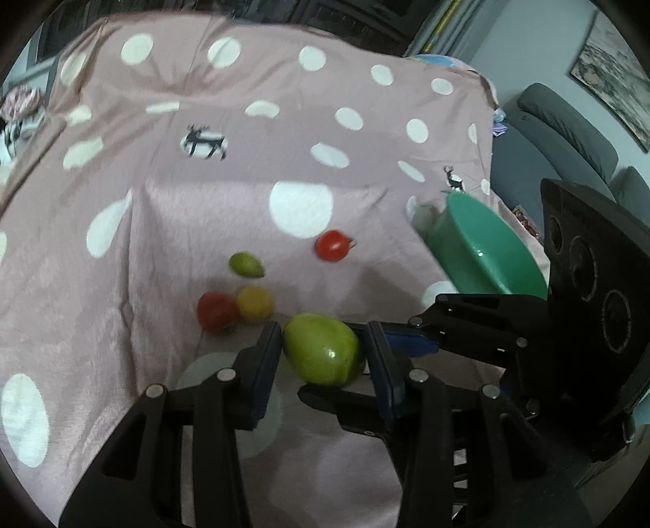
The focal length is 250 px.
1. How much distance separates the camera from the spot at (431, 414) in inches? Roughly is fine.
2 inches
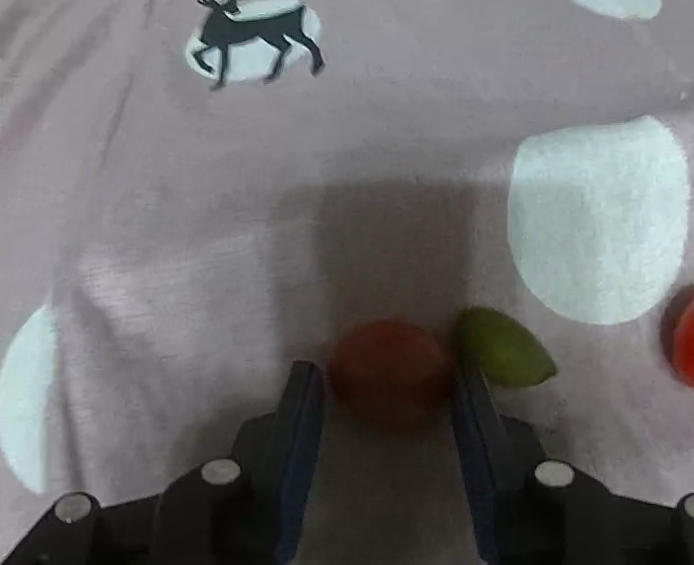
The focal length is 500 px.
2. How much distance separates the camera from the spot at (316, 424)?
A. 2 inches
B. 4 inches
B. 4 inches
